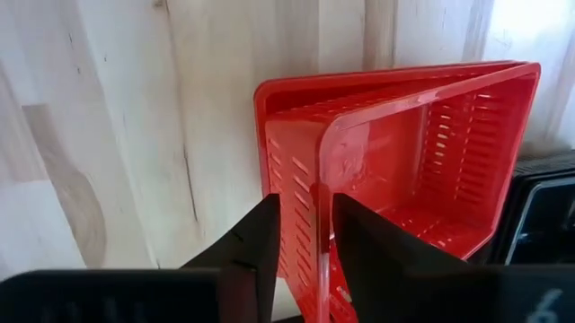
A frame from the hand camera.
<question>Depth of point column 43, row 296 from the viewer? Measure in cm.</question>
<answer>around 3.4 centimeters</answer>
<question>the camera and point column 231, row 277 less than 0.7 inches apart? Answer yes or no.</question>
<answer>no</answer>
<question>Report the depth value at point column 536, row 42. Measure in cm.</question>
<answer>around 22.4 centimeters</answer>
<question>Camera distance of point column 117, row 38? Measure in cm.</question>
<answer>around 16.5 centimeters</answer>
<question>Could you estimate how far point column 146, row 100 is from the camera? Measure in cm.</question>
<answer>around 18.0 centimeters</answer>
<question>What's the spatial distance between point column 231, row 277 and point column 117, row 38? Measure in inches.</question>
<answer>around 6.9 inches</answer>
